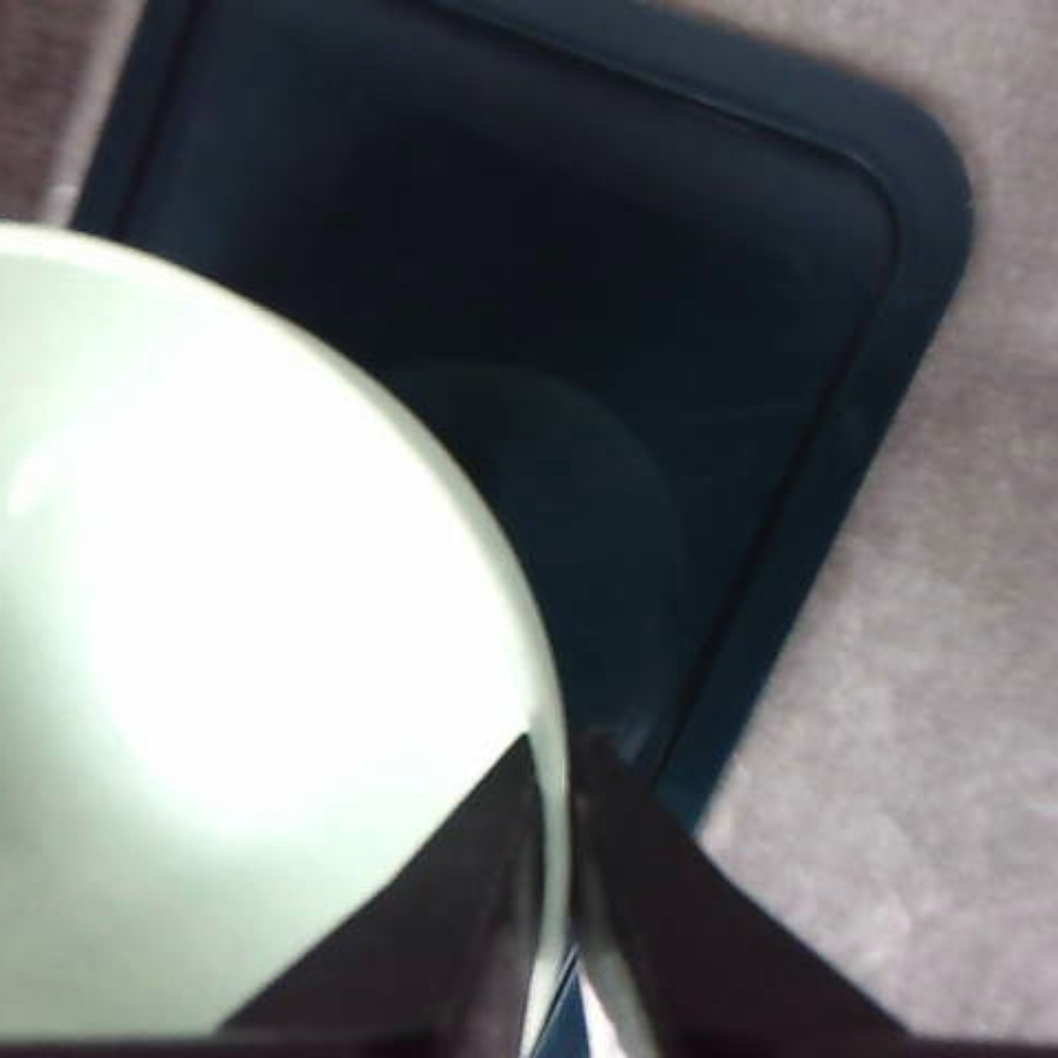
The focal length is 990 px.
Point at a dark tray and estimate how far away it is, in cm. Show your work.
Location: (646, 252)
Endpoints: (106, 129), (854, 489)
Span in pixels = √((854 − 106)² + (489 − 129)²) = 830 px
Real span ≈ 15.8 cm
Distance = focal length × real span / span in pixels = 990 × 15.8 / 830 = 18.8 cm
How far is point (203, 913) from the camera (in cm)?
15.6
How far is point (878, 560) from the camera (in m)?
0.174
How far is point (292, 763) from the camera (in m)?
0.158
